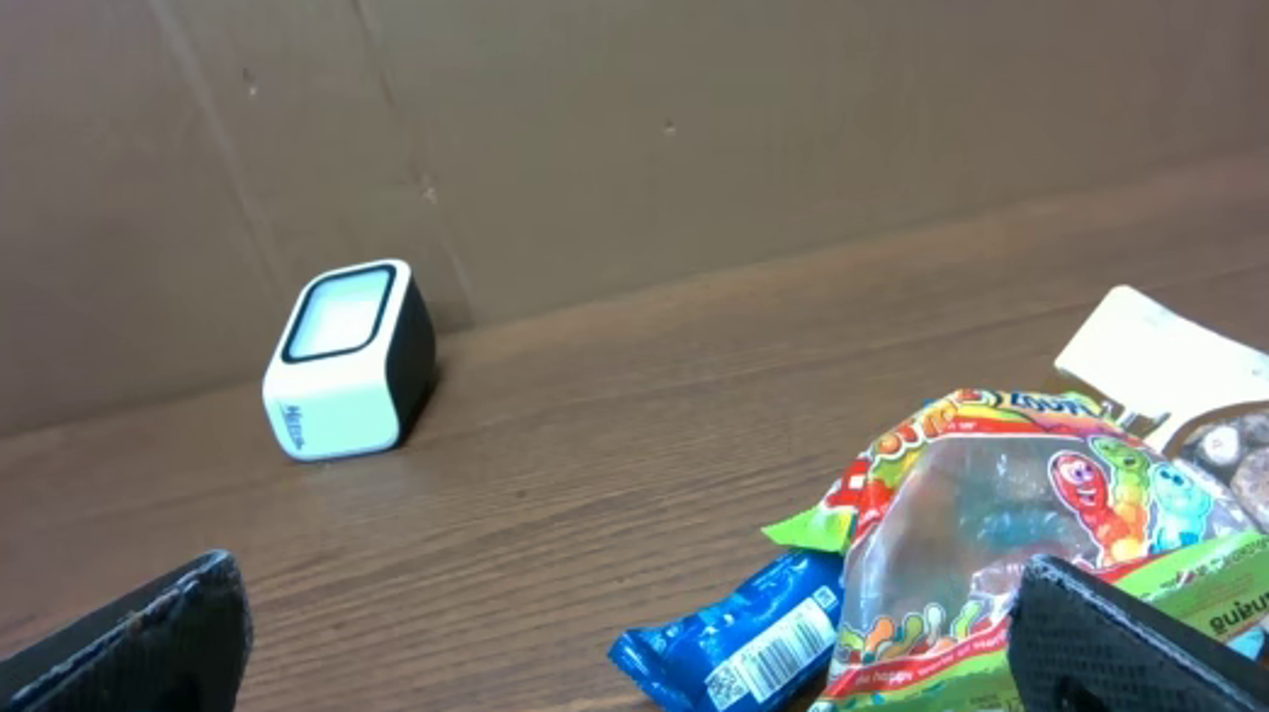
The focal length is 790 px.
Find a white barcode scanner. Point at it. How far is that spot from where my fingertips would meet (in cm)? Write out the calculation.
Where the fingertips would meet: pixel (623, 597), depth ≈ 9.5 cm
White barcode scanner: pixel (346, 363), depth ≈ 50.0 cm
Ahead = object depth - fingertip depth = 50.0 - 9.5 = 40.5 cm
Right of the fingertips ≈ -17.6 cm
Down from the fingertips ≈ 0.0 cm
Straight-line distance = √(ahead² + right² + down²) = √(40.5² + (-17.6)² + 0.0²) = 44.2 cm
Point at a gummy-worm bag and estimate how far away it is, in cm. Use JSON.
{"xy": [997, 530], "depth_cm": 23.8}
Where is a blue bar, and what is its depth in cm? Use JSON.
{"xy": [742, 652], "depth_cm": 25.9}
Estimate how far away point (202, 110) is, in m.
0.59
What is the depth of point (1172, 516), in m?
0.22
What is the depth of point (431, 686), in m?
0.33
